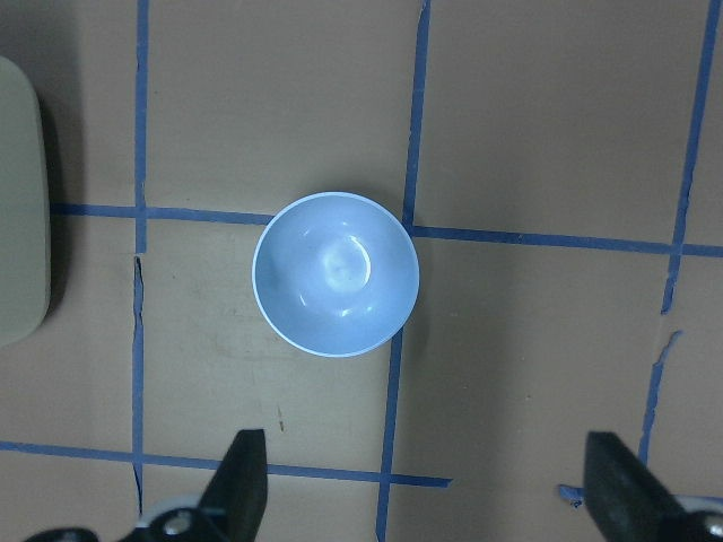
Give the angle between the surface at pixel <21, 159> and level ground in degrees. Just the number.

45

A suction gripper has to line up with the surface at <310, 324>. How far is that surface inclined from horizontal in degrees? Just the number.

62

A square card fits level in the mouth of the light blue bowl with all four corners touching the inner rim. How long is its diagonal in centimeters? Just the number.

12.7

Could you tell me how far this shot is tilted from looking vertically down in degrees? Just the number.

9

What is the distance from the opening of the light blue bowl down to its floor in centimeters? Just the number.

4.7

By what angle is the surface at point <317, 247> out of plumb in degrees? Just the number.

72

